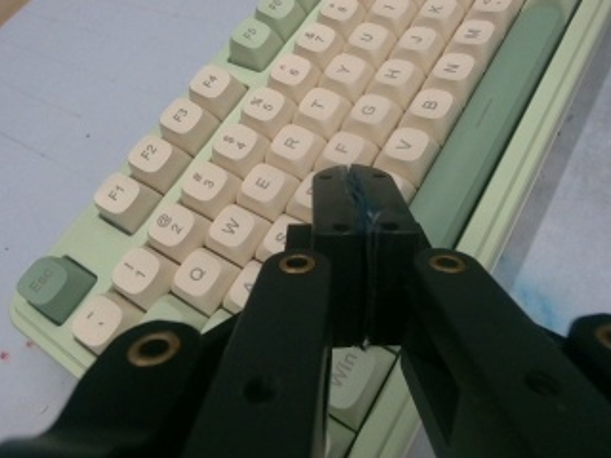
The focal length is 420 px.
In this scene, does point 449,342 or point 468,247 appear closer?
point 449,342

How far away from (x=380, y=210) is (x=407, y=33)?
10.5cm

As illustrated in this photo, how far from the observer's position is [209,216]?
0.149 meters

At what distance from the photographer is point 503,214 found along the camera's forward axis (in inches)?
5.00

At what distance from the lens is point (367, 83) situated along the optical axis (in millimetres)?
160

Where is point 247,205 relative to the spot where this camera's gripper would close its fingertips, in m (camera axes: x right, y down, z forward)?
(-0.031, -0.004, 0.039)

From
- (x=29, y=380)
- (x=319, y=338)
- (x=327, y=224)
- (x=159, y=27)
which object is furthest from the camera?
(x=159, y=27)

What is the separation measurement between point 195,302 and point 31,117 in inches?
8.12

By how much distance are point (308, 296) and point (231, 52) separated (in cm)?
14.3

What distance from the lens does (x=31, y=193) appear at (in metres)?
0.227

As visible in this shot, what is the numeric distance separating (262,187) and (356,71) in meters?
0.059

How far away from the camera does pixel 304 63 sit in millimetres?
163

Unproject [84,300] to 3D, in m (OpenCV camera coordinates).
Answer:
(-0.075, 0.025, 0.145)

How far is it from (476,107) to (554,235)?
0.170ft

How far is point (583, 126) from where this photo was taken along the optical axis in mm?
155

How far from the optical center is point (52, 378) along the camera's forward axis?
169mm

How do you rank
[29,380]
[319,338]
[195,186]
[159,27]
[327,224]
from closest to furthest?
[319,338] < [327,224] < [195,186] < [29,380] < [159,27]

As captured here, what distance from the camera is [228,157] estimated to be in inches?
5.92

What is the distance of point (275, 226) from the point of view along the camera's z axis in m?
0.137

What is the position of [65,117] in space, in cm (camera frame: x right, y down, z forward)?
(-14.1, -6.6, 25.1)

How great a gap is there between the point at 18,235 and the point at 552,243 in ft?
0.790

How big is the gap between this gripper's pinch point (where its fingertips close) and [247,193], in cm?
4.8

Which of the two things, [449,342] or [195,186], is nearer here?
[449,342]

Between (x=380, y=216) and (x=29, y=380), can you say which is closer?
(x=380, y=216)

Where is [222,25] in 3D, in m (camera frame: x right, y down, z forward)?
(-0.050, -0.123, 0.252)

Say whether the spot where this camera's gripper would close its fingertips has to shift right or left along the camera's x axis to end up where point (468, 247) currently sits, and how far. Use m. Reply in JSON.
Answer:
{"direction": "right", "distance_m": 0.039}

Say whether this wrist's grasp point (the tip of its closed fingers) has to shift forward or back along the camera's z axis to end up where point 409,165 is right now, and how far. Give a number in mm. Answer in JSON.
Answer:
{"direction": "forward", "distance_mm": 26}
